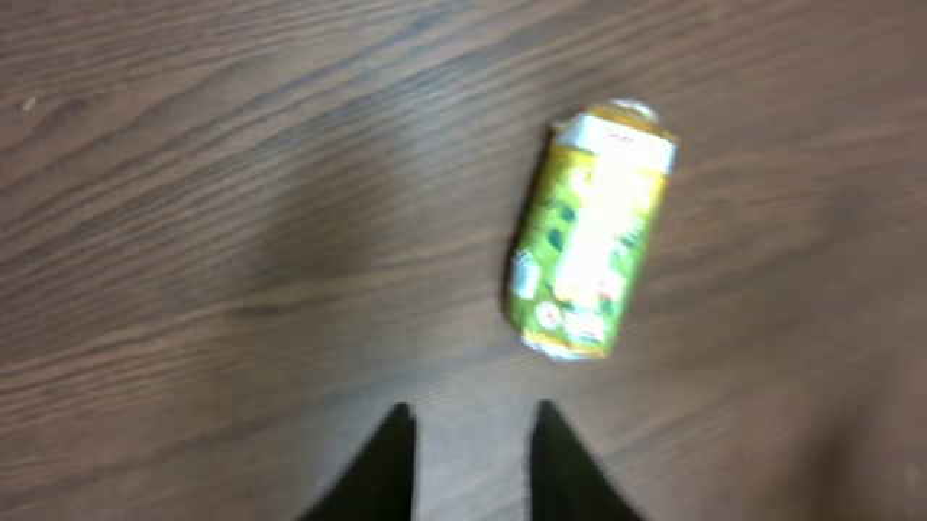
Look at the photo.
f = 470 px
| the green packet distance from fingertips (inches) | 7 |
